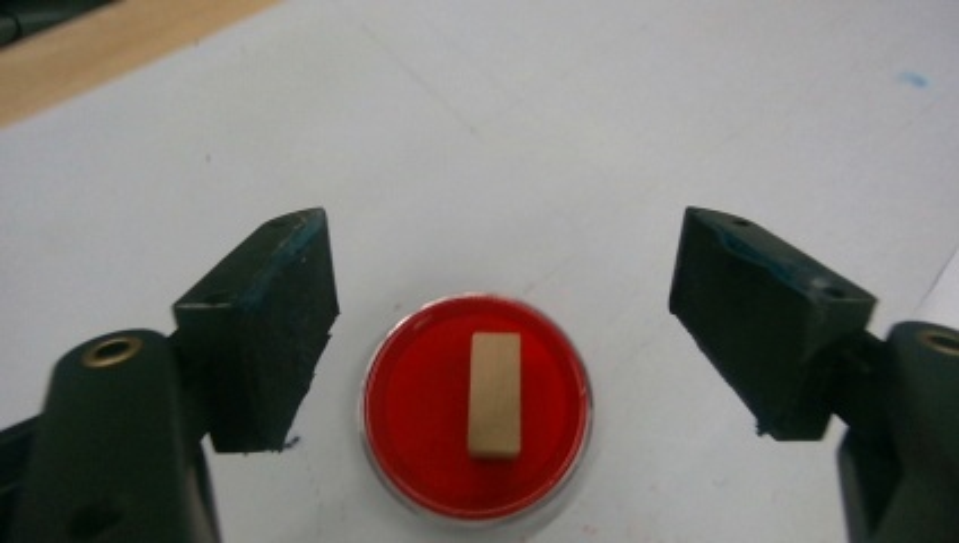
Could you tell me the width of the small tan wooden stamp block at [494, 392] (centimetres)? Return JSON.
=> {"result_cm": 1.5}
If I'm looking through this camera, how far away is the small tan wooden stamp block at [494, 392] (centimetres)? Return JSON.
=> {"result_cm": 14.6}
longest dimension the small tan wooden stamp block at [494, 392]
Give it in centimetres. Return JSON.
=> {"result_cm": 3.7}
